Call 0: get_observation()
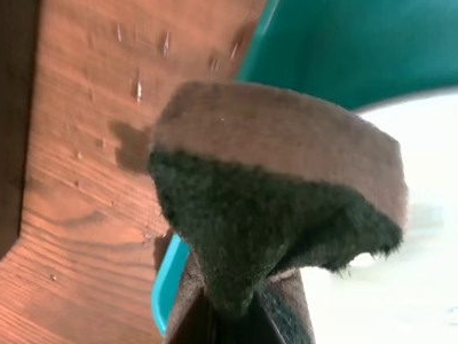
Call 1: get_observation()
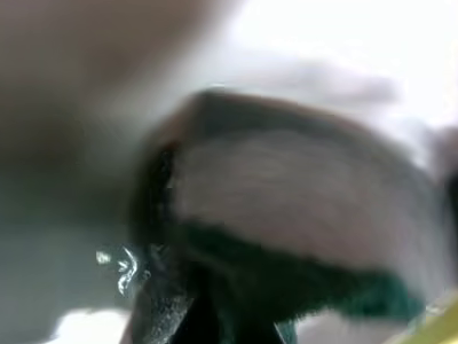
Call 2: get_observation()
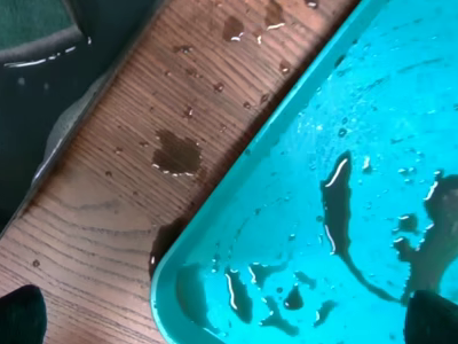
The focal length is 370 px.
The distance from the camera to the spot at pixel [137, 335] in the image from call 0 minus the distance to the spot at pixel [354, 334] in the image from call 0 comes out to five centimetres.
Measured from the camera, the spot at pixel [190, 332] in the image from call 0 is seven centimetres away.
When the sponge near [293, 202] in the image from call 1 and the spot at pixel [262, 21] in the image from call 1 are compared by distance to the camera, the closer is the spot at pixel [262, 21] in the image from call 1.
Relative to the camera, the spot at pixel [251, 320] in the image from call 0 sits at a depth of seven centimetres.
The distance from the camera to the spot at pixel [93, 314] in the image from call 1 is nine centimetres.
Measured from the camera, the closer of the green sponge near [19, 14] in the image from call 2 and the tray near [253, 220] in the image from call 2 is the green sponge.
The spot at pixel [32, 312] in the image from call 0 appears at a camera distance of twenty-four centimetres.
